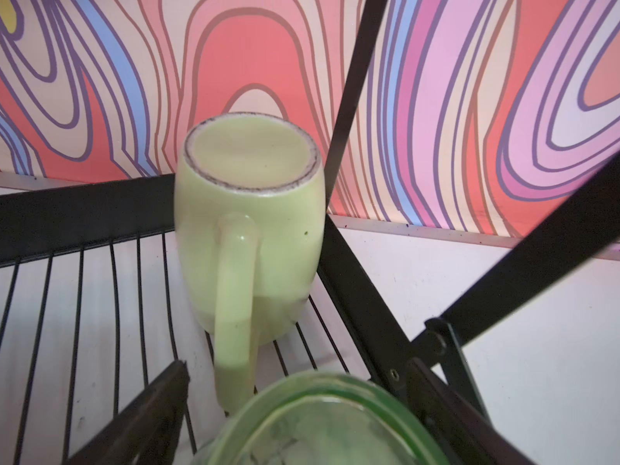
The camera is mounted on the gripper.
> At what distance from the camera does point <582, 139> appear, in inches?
10.4 in.
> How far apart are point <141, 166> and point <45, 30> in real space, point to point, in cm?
11.2 cm.
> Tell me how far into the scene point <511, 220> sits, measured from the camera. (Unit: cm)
33.2 cm.
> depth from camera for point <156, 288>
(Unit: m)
0.176 m.
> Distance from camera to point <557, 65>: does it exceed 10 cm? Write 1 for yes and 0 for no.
1
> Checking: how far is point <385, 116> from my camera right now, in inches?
9.5 in.
